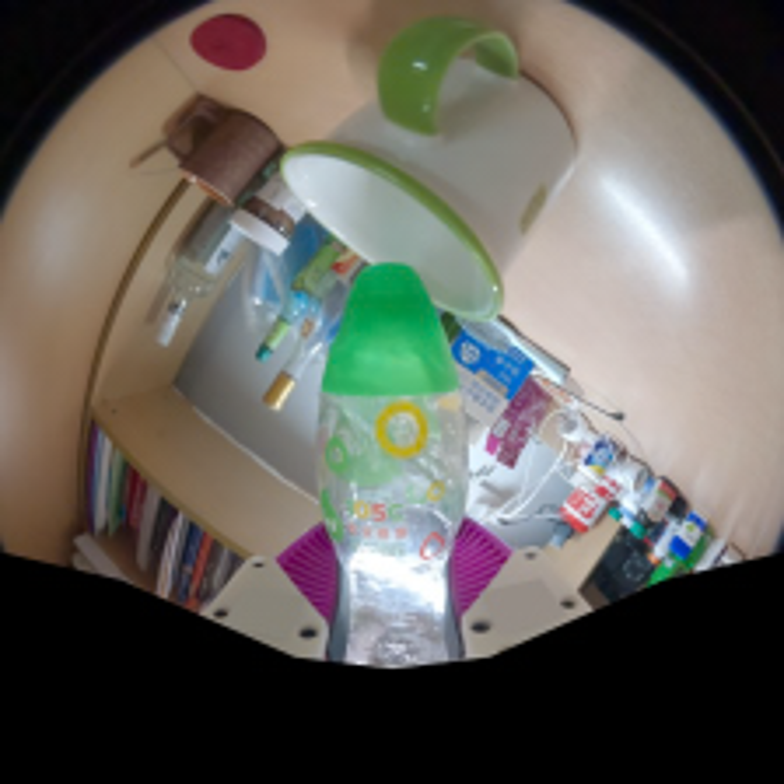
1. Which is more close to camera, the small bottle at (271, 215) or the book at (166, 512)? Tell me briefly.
That would be the small bottle.
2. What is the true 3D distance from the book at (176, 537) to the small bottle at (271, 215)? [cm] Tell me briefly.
About 45.1 centimetres, straight-line.
